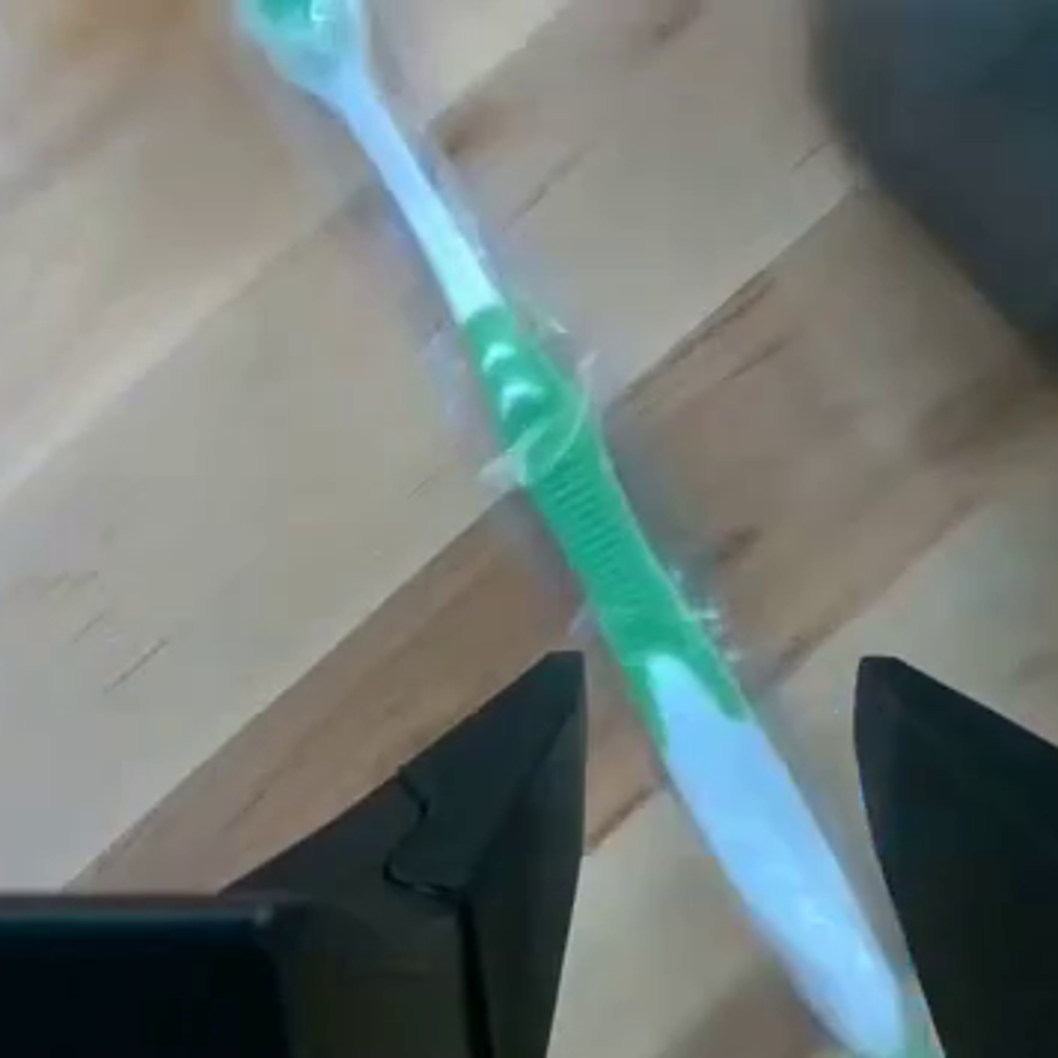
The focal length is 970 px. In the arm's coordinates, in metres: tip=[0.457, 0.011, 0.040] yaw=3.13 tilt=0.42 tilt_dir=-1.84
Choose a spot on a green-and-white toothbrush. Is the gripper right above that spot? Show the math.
Green-and-white toothbrush: pixel (598, 566)
Spot straight below the gripper: (684, 692)
Error right in the image ≈ -0.012 m
Error up in the image ≈ 0.017 m
Image right, in the arm's axes = (cos(yaw), sin(yaw)) = (cos(3.13), sin(3.13)) = (-1.000, 0.012)
Image up, in the arm's axes = (-sin(yaw), cos(yaw)) = (-0.012, -1.000)
Move = error right · image right + error up · image up = -0.012 · (-1.000, 0.012) + 0.017 · (-0.012, -1.000) = (0.012, -0.017) m
Goal = tip + move = (0.457, 0.011) + (0.012, -0.017) = (0.469, -0.006) m
Length of the move = √(0.012² + (-0.017)²) = 0.021 m
Lined up (within 0.02 m)? 0.021 ≥ 0.02, so no
